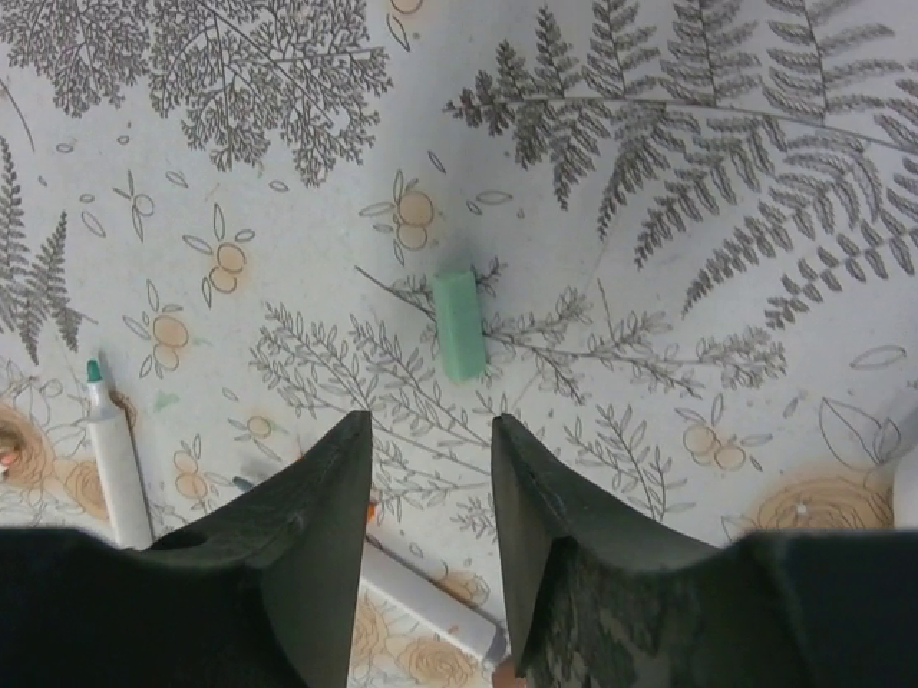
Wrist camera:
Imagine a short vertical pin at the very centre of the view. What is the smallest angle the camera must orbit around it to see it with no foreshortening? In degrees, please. 67 degrees
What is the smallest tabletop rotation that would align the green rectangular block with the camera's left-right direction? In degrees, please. 83 degrees
